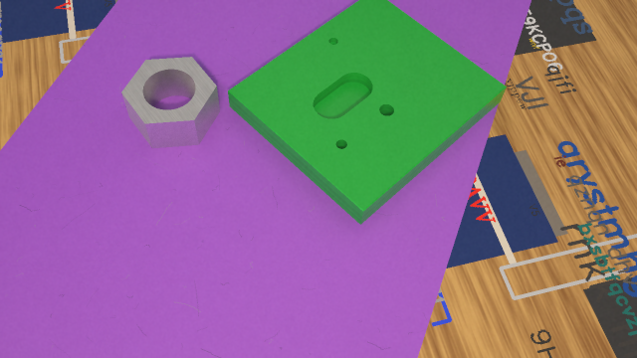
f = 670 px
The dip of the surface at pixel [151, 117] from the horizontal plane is 1°.
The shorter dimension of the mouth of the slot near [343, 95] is 0.018 metres.
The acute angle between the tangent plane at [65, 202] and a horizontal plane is 0°.
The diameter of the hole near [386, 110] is 0.007 metres.
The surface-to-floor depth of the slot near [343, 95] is 0.007 metres.
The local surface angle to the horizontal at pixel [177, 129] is 90°.
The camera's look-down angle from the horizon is 59°.
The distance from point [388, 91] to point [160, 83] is 0.112 metres.
